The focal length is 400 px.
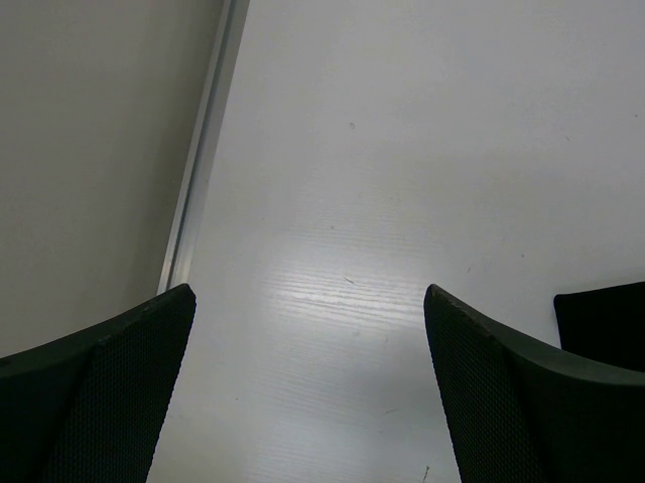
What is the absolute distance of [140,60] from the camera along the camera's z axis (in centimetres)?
41.3

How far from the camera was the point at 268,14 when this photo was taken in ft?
1.572

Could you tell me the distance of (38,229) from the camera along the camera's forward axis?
33.3 cm

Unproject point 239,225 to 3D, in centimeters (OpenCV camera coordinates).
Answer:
(-9.0, -2.1, 42.9)

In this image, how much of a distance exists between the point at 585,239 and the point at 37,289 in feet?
1.601

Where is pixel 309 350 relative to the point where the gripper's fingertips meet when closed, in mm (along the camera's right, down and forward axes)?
(-6, 86, 237)

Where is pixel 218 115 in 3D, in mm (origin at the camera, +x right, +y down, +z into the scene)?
(-124, -155, 469)

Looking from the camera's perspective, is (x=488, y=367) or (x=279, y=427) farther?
(x=279, y=427)

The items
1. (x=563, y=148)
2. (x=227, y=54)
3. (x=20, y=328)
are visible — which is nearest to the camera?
(x=20, y=328)

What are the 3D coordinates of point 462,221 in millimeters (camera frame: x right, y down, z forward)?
(136, -23, 386)

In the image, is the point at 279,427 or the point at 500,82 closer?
the point at 279,427

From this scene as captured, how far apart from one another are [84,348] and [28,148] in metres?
0.324

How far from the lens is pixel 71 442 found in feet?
0.251

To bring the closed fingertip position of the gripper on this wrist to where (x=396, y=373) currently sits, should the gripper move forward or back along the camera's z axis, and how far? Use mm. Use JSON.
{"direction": "forward", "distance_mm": 218}

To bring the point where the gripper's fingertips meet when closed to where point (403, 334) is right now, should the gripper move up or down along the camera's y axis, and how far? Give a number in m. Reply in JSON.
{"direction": "down", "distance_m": 0.068}

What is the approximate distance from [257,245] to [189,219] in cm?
9.0

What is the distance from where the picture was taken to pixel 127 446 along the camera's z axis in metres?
0.098

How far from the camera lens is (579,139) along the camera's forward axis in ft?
1.250

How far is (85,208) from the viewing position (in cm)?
37.0

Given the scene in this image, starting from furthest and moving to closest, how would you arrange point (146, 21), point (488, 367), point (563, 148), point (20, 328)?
point (146, 21) > point (563, 148) > point (20, 328) > point (488, 367)

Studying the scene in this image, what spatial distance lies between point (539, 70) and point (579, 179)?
0.402ft

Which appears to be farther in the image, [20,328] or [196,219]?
[196,219]

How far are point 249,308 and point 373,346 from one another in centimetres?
13.1

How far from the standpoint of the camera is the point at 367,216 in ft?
1.327

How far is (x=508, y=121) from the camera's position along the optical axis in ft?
1.305

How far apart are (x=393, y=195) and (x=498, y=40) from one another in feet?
0.670

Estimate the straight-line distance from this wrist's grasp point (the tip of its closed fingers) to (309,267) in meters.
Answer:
0.255
